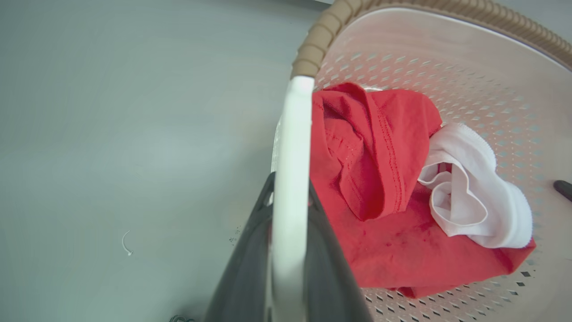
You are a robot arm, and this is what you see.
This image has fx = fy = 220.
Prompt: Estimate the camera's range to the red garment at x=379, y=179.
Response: 170 mm

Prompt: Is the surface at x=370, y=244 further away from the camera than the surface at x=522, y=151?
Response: no

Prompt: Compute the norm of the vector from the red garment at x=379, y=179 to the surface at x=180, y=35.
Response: 414 mm

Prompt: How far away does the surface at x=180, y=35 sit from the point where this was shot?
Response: 375 mm

